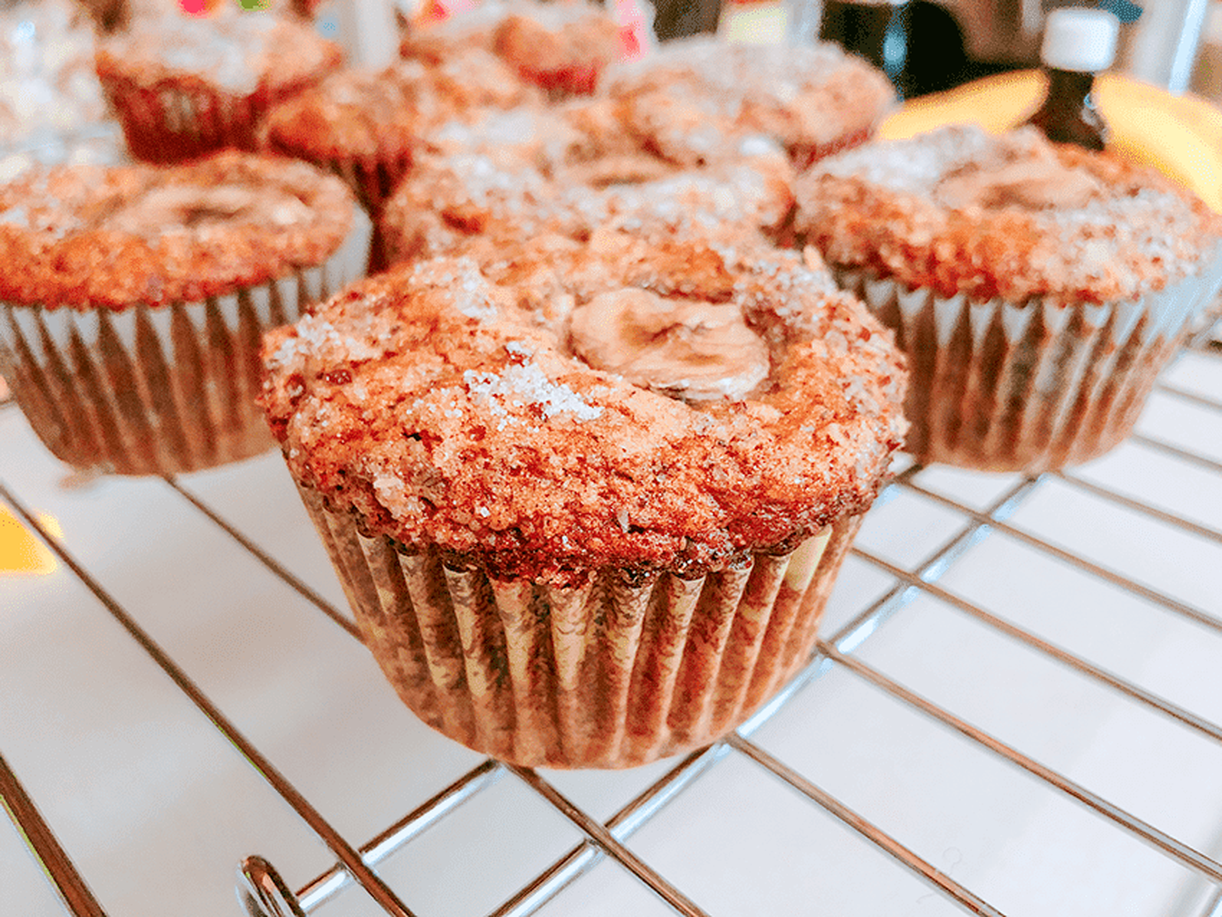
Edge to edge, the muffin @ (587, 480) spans 6.9 cm.
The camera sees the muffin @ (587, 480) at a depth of 14.1 cm.
